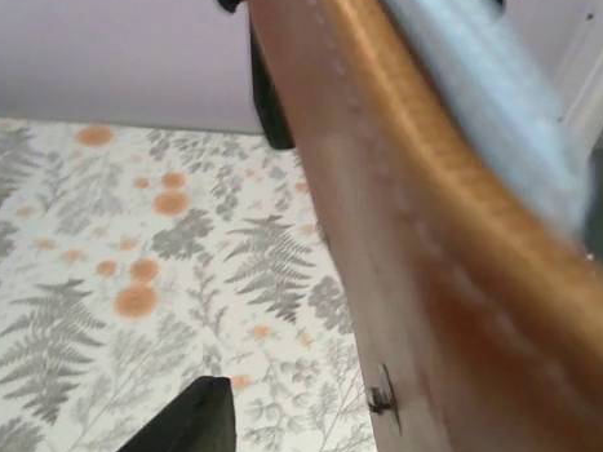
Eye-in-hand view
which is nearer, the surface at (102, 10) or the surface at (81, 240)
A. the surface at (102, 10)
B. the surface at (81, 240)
B
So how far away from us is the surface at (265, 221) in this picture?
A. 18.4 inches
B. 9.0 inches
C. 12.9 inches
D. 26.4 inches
D
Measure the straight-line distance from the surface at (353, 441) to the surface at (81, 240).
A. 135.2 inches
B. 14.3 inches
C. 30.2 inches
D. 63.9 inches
B
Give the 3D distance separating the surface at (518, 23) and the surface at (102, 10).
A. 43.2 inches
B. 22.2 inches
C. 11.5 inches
B
